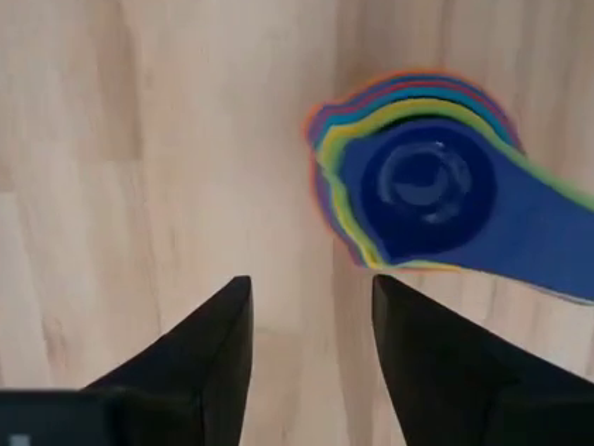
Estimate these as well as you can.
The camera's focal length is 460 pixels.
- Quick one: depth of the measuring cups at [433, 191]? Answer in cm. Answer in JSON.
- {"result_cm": 17.5}
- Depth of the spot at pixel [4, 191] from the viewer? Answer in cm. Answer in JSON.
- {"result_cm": 28.0}
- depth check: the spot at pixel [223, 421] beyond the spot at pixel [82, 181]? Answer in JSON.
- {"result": false}
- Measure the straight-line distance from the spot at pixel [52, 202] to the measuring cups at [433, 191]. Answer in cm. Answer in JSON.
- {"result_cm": 22.8}
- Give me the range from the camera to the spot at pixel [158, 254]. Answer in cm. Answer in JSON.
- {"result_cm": 28.0}
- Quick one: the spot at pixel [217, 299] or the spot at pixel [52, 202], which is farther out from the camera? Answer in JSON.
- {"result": "spot at pixel [52, 202]"}
